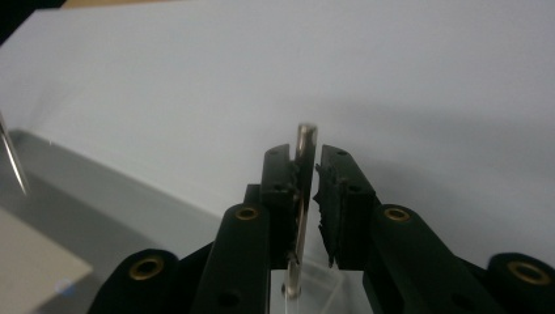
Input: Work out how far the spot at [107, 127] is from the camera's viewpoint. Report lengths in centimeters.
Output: 22.9 centimeters from the camera.
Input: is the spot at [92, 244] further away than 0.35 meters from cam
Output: Nope
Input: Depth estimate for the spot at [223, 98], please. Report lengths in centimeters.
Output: Roughly 19.6 centimeters from the viewpoint.
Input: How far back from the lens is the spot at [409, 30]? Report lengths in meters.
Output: 0.166 meters from the camera.
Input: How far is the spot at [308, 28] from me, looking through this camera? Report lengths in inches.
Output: Looks like 7.8 inches.
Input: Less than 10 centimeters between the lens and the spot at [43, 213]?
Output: Nope
